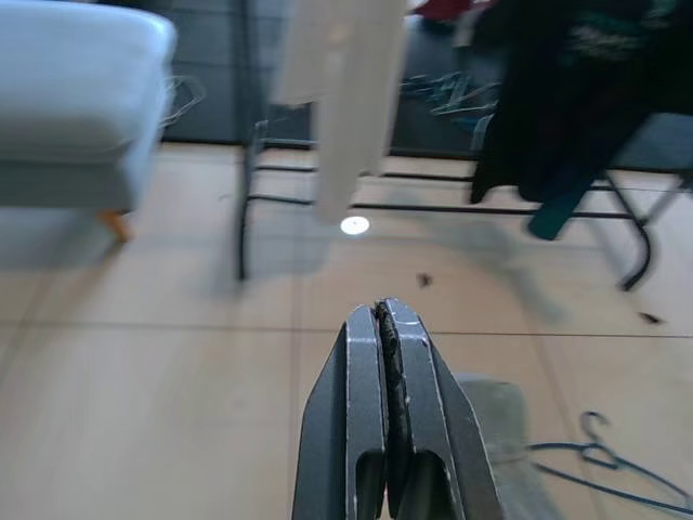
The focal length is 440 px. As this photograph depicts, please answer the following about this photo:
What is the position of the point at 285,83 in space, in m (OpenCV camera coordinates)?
(-0.096, -0.255, 0.645)

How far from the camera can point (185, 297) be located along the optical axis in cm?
96.0

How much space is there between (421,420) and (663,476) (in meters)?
1.069

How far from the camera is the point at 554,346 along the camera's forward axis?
1.017 metres

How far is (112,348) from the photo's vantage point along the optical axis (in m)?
0.873

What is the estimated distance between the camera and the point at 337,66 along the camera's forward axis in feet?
2.229

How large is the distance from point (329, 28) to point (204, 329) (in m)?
0.624

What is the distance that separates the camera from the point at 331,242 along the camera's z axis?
1.125 metres

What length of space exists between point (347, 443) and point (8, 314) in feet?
3.524

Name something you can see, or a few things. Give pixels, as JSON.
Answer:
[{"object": "hanger", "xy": [607, 465]}]

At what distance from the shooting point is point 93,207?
894mm

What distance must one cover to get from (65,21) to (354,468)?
1.181m

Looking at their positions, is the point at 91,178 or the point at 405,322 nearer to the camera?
the point at 405,322

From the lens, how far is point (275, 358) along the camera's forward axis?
901 millimetres

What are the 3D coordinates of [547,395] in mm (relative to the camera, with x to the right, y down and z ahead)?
(417, 292, 933)

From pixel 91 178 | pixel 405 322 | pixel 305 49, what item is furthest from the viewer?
pixel 91 178

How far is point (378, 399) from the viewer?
0.239 ft

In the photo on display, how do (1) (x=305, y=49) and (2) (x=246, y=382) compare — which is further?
(2) (x=246, y=382)
